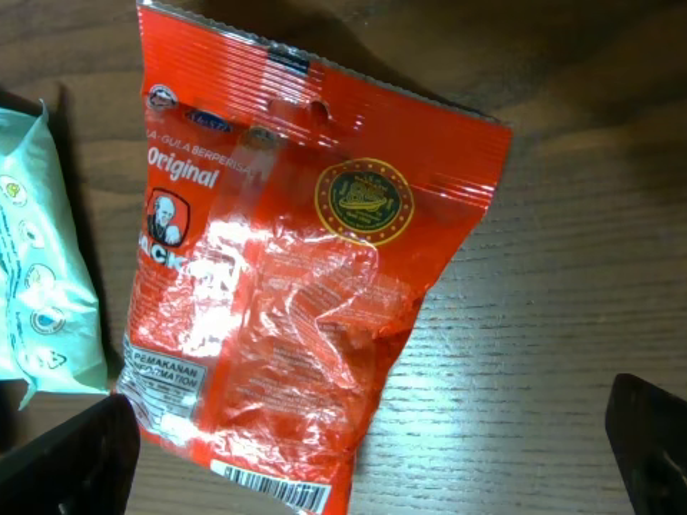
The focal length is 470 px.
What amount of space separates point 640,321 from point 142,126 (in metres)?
0.19

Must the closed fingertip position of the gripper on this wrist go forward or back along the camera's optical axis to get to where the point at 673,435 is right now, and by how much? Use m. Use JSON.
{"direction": "back", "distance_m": 0.022}

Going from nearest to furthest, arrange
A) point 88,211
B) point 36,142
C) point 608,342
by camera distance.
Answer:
point 608,342
point 36,142
point 88,211

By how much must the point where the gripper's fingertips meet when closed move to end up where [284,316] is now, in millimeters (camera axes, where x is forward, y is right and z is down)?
(51, -22, -16)

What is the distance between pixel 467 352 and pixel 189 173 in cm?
11.0

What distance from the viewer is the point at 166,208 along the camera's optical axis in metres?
0.14

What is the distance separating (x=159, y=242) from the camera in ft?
0.47

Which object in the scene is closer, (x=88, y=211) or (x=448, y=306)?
(x=448, y=306)

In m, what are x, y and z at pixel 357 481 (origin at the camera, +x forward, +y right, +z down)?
(0.197, 0.006, 0.095)

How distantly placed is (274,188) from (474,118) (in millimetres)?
63

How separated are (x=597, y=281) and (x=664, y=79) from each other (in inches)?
2.41

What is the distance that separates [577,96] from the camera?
0.13 meters

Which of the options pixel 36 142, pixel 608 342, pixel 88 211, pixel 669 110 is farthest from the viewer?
pixel 88 211

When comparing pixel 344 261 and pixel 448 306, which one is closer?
pixel 344 261

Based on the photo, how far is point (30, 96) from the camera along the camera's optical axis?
0.19 m

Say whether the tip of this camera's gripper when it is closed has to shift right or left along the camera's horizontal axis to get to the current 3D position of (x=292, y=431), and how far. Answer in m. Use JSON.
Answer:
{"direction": "left", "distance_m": 0.021}

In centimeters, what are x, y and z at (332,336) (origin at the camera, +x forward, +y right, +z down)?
(14.7, -0.3, 2.5)

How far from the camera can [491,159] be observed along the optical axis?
13.6 centimetres

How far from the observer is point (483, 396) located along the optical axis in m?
0.17

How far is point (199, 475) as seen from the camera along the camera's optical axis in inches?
8.80

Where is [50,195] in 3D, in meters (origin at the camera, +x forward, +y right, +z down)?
(0.180, -0.111, -0.024)

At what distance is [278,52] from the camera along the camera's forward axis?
13.2cm

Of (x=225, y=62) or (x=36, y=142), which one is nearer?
(x=225, y=62)

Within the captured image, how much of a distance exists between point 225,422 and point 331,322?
0.173 feet

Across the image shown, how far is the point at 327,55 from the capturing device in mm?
149

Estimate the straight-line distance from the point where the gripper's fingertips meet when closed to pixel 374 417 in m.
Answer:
0.10

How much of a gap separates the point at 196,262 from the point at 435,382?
96 millimetres
